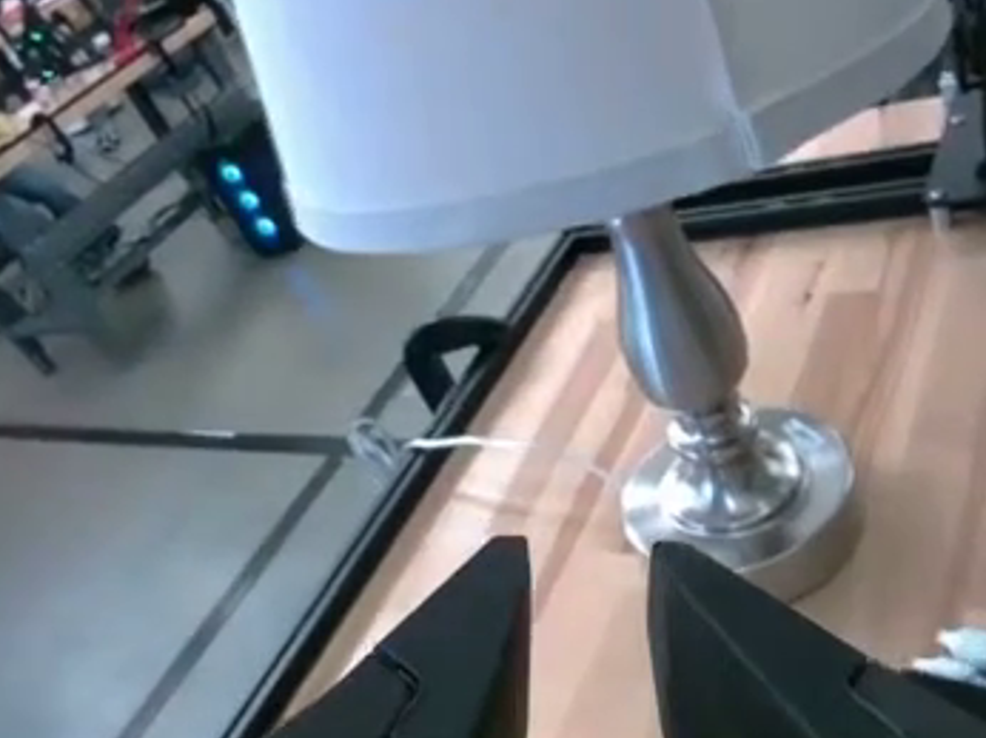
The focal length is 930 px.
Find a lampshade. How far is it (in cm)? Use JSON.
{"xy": [542, 64], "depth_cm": 25.0}
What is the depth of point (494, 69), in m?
0.253
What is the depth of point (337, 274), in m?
3.719
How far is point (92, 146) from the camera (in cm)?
410.5
